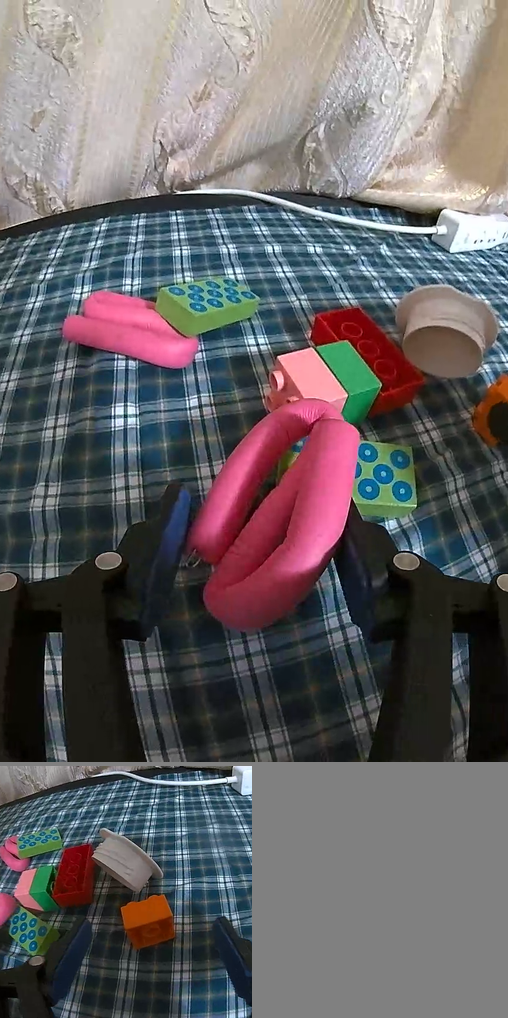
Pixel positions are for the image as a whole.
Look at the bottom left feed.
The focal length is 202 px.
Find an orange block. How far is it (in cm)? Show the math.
Location: (147, 920)
Edge pixels: (123, 929), (173, 914)
Apparent size = sqrt((173 - 123)^2 + (929 - 914)^2) = 52 px
Real size: about 3.2 cm
Depth = focal length * real size / apparent size = 202 * 3.2 / 52 = 12.4 cm
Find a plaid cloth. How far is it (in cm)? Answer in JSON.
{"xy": [250, 865], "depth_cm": 18.2}
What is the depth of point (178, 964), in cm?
12.9
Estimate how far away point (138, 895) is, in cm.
17.6
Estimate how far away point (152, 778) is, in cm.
34.8
